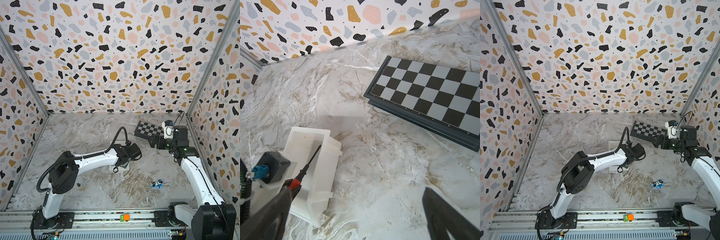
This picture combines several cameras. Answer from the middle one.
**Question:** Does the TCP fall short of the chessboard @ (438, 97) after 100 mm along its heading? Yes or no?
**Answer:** Yes.

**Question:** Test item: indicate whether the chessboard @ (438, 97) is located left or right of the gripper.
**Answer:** right

